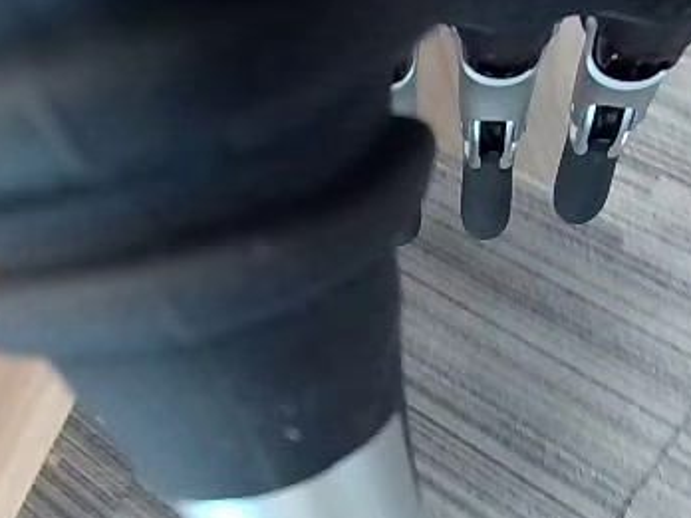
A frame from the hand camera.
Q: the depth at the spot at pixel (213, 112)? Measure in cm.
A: About 4.4 cm from the camera.
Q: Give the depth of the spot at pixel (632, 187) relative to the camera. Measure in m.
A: About 0.535 m from the camera.
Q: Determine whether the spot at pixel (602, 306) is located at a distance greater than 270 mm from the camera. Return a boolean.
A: true
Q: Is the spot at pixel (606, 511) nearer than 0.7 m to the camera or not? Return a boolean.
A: true
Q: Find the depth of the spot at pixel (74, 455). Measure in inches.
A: 29.0 in, roughly.
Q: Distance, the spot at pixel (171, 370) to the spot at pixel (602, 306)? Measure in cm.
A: Looks like 53.3 cm.
